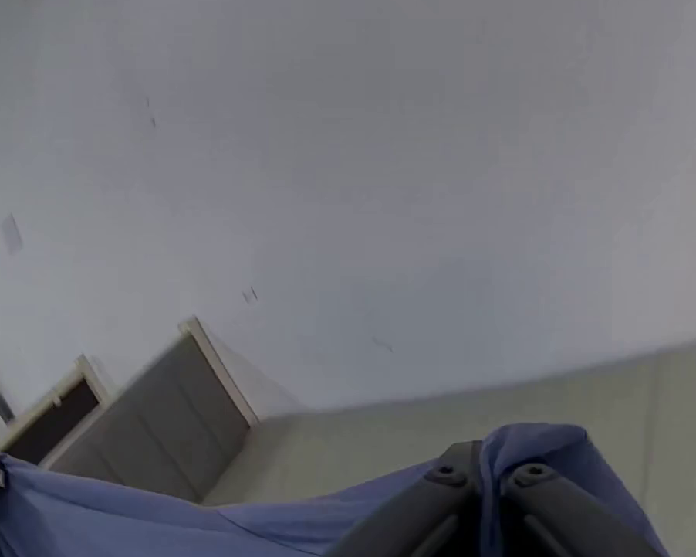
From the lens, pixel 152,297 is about 55.8 inches away.
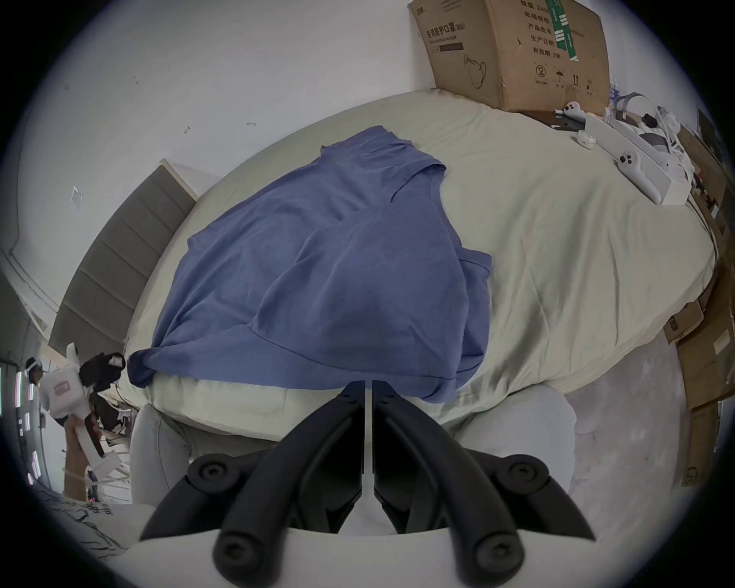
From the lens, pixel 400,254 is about 7.8 inches away.
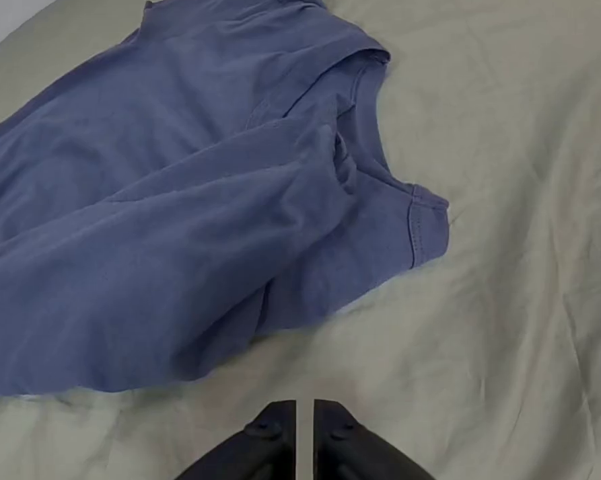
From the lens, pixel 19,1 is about 29.6 inches away.
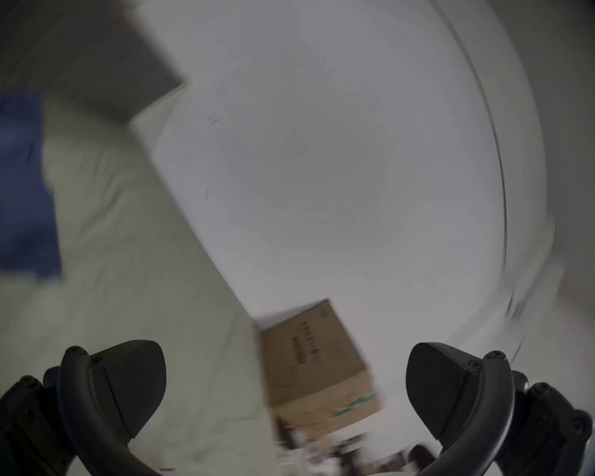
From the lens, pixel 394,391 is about 78.8 inches away.
